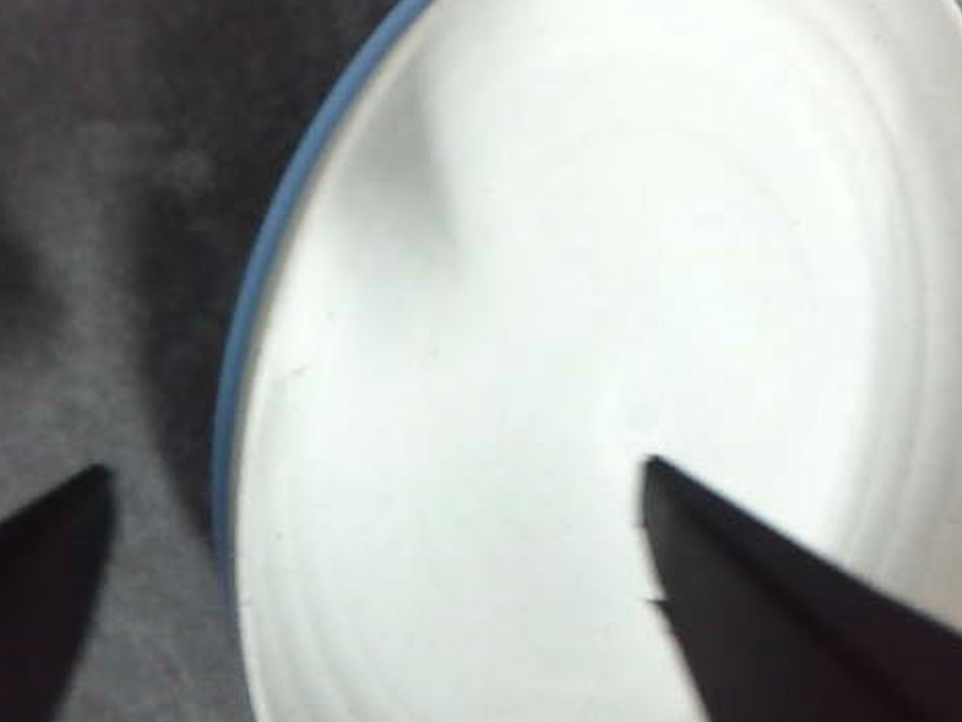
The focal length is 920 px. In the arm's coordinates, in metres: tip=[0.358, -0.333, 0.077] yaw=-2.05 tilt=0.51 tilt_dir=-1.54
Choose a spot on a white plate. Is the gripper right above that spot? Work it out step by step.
White plate: pixel (671, 243)
Spot straight below the gripper: (287, 415)
Error right in the image ≈ 0.086 m
Error up in the image ≈ 0.025 m
Image right, in the arm's axes = (cos(yaw), sin(yaw)) = (cos(-2.05), sin(-2.05)) = (-0.461, -0.887)
Image up, in the arm's axes = (-sin(yaw), cos(yaw)) = (0.887, -0.461)
Move = error right * image right + error up * image up = 0.086 * (-0.461, -0.887) + 0.025 * (0.887, -0.461) = (-0.017, -0.088) m
Target = tip + move = (0.358, -0.333) + (-0.017, -0.088) = (0.341, -0.421) m
Length of the move = sqrt((-0.017)^2 + (-0.088)^2) = 0.090 m
Lined up (within 0.02 m)? 0.090 >= 0.02, so no
